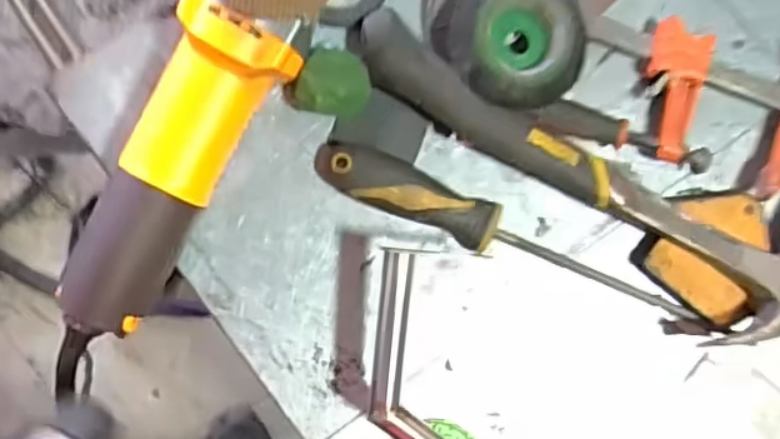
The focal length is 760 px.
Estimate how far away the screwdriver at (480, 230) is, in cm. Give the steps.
Edge pixels: (316, 154), (693, 317)
True size parallel to the image plane ≈ 26.2 cm
Size in the image = √((693 − 316)² + (317 − 154)²) = 411 px
Distance = focal length × true size / size in the image = 760 × 26.2 / 411 = 48.4 cm
